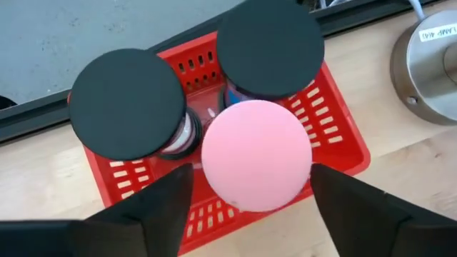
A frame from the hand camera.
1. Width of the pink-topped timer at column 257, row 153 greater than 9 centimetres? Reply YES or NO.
NO
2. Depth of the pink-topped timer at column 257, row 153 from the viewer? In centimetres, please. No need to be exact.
Roughly 9 centimetres from the viewpoint.
